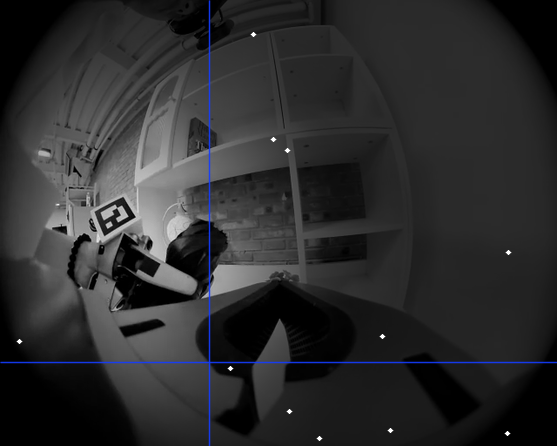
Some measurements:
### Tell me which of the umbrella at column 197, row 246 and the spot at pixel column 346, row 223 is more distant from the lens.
spot at pixel column 346, row 223

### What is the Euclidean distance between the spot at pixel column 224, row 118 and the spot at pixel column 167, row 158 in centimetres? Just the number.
38.1

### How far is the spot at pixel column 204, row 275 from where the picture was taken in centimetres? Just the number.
17.7

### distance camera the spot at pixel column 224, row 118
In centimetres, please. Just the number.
54.8

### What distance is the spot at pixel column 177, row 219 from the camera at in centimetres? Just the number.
48.5

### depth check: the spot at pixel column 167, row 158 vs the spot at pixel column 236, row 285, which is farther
spot at pixel column 236, row 285

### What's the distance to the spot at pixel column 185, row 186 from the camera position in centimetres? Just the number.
62.2

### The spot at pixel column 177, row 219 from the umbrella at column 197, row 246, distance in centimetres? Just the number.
43.9

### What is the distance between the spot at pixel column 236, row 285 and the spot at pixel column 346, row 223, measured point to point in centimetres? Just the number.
57.5

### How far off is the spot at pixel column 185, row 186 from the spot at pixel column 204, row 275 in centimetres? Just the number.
65.6

